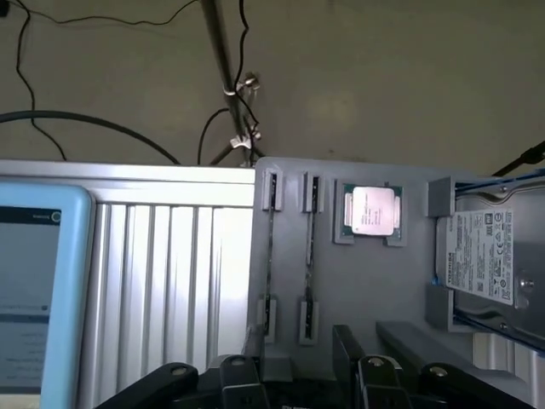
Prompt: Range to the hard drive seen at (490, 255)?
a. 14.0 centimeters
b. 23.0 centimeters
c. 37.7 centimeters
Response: b. 23.0 centimeters

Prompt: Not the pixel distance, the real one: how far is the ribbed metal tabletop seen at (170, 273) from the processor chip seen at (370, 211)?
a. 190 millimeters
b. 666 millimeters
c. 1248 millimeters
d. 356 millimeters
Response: a. 190 millimeters

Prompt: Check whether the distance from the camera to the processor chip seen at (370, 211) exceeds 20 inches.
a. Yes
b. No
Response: b. No

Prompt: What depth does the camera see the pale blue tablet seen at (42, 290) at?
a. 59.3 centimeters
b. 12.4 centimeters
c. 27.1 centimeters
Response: c. 27.1 centimeters

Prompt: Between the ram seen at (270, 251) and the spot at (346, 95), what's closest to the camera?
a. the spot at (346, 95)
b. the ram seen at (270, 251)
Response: b. the ram seen at (270, 251)

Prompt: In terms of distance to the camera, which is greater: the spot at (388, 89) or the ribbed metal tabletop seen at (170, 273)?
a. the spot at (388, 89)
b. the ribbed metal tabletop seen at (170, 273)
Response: a. the spot at (388, 89)

